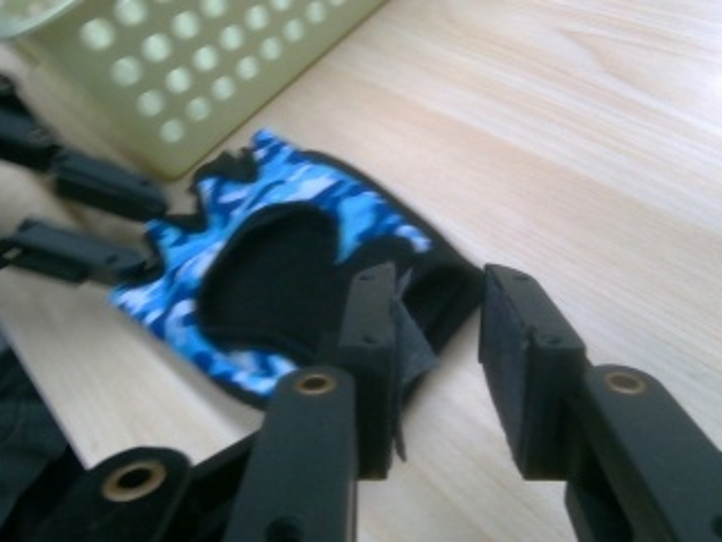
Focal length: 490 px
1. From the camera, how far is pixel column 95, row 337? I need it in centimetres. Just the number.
20.1
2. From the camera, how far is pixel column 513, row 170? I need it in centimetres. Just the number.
18.7
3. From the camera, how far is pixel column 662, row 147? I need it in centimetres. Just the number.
17.4
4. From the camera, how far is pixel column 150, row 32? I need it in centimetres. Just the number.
19.1
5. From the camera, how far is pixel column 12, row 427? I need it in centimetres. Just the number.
31.3
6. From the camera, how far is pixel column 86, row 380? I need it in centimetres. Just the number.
19.1
